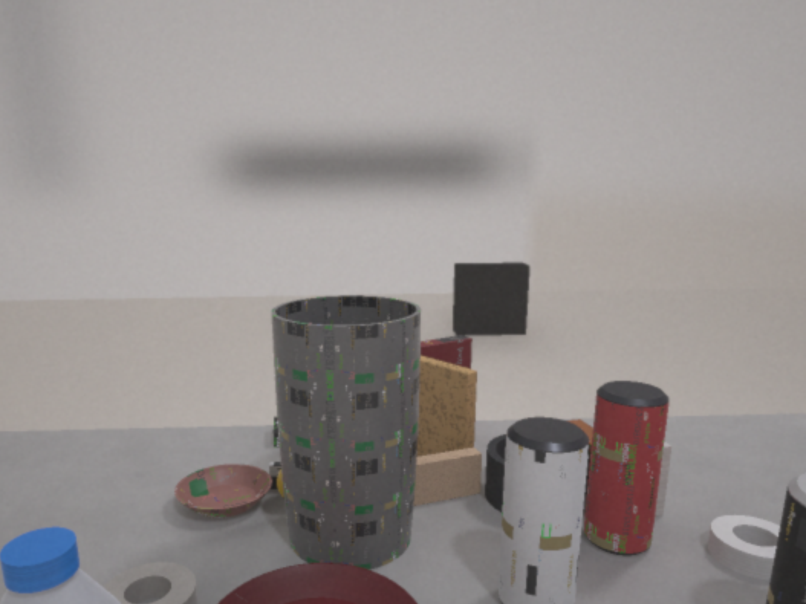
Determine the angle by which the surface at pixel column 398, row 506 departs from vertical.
3 deg
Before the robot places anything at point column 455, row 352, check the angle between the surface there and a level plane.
90 deg
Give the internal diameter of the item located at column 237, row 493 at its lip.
0.085 m
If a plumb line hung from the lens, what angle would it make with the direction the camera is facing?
79 deg
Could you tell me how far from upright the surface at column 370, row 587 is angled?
59 deg
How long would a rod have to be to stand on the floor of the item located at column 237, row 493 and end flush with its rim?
0.015 m
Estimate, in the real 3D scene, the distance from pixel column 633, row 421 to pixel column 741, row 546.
0.132 m
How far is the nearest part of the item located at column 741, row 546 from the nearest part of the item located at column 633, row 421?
0.044 m
